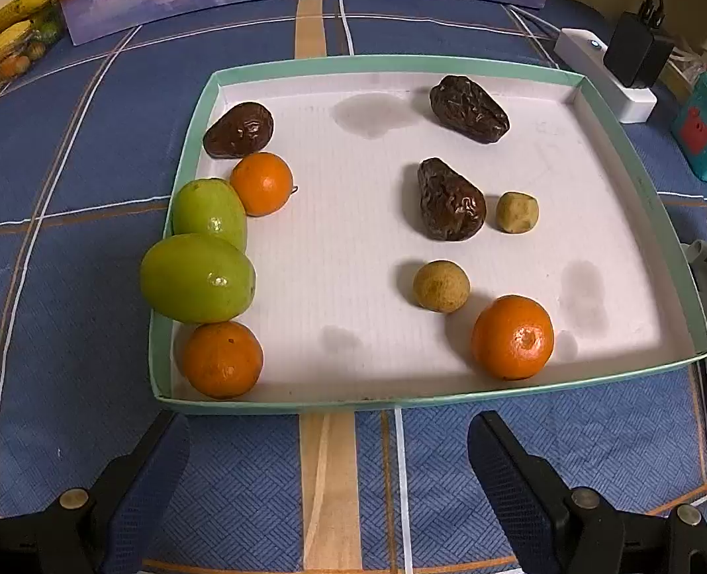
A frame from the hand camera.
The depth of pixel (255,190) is 20.1 centimeters.
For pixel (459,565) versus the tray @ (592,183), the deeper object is the tray @ (592,183).
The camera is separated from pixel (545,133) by 25.8 centimeters.
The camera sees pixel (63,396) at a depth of 17.4 centimeters.
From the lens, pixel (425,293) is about 18.4 centimeters away.
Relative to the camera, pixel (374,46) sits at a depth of 29.7 centimeters.
